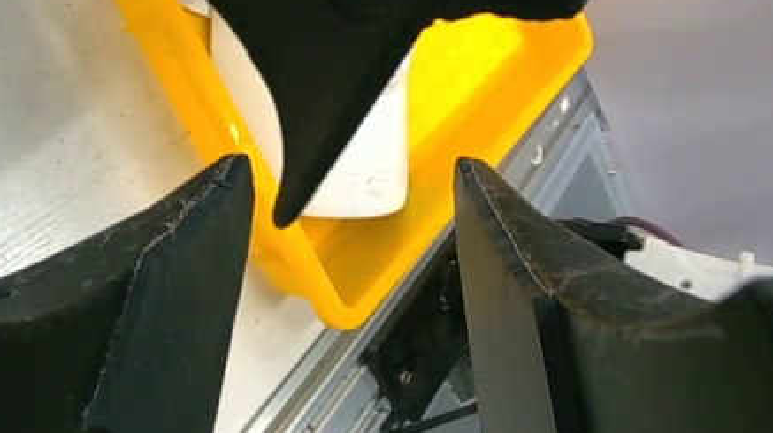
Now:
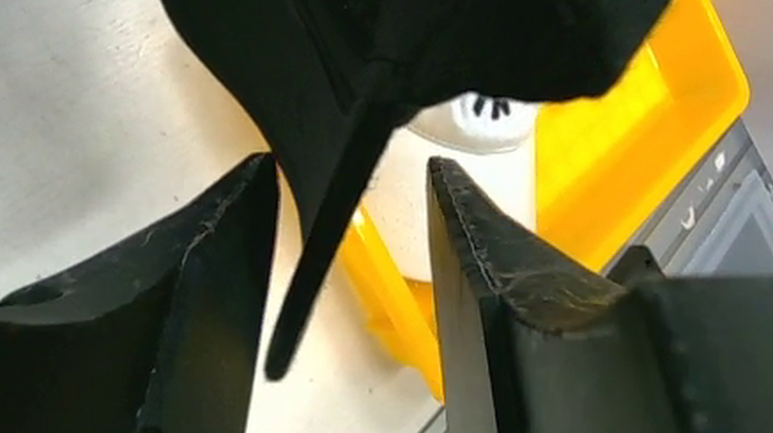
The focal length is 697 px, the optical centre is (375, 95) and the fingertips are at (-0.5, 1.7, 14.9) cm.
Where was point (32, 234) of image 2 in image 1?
out of view
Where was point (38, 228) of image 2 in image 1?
out of view
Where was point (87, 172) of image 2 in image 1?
out of view
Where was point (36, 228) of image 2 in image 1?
out of view
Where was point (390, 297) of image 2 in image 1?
[281, 234]
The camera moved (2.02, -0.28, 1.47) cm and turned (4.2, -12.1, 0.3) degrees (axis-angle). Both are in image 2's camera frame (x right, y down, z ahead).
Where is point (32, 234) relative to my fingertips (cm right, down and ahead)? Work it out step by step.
Match in image 1: out of view, so can't triangulate
Depth ≈ 31.1 cm
Right of the camera ≈ -15.5 cm
Down from the camera ≈ 6.3 cm
Offset = (right, down, depth) - fingertips = (-15.5, 6.3, 31.1) - (-0.5, 1.7, 14.9) = (-15.0, 4.6, 16.2) cm
Is that point where the fingertips would close? no
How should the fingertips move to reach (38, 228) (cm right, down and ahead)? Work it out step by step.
Match in image 1: out of view, so can't triangulate
Depth ≈ 31.2 cm
Right of the camera ≈ -15.3 cm
Down from the camera ≈ 6.1 cm
Offset = (right, down, depth) - fingertips = (-15.3, 6.1, 31.2) - (-0.5, 1.7, 14.9) = (-14.8, 4.4, 16.3) cm
Is that point where the fingertips would close? no
